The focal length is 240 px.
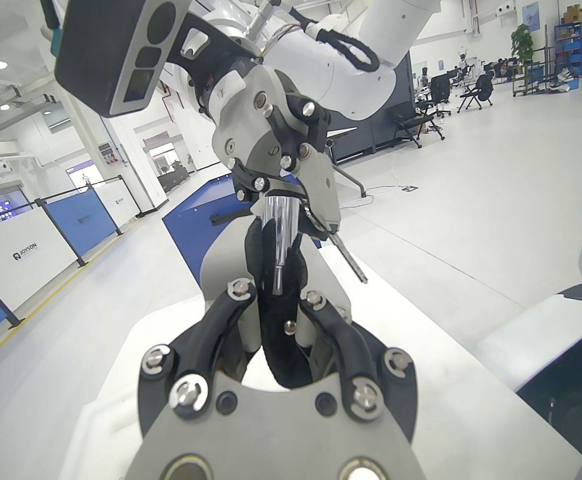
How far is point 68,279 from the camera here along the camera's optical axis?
3.08 metres

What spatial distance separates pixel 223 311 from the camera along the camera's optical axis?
0.262 ft

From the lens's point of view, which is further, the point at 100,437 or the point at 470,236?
the point at 470,236

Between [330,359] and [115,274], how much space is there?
343.5 cm

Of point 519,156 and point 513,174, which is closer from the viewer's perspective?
point 513,174

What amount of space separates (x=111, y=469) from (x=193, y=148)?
7.74m

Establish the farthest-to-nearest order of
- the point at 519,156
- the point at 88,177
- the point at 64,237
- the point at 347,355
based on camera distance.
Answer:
the point at 88,177
the point at 64,237
the point at 519,156
the point at 347,355

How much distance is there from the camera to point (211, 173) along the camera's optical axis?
21.319 feet

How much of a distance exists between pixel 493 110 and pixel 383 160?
328.6 centimetres

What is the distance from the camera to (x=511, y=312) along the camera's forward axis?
0.99m

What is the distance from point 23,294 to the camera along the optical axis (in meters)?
2.46

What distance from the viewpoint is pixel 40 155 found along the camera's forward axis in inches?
175.26

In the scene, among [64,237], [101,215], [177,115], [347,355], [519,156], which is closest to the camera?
[347,355]

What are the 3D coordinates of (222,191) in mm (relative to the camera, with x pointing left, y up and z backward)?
(216, 151, -724)

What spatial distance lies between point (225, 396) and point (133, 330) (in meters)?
0.66

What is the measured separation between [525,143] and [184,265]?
13.532ft

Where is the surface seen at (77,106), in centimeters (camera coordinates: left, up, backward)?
(422.0, 265.7, -412.7)

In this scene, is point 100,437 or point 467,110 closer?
point 100,437

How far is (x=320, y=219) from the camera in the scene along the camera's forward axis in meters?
0.14

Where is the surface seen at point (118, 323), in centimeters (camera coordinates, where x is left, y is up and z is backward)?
(135.1, -65.5, -171.9)

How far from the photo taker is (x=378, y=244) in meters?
1.74

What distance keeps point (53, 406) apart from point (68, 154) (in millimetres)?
5842

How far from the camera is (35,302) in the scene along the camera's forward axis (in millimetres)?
2617
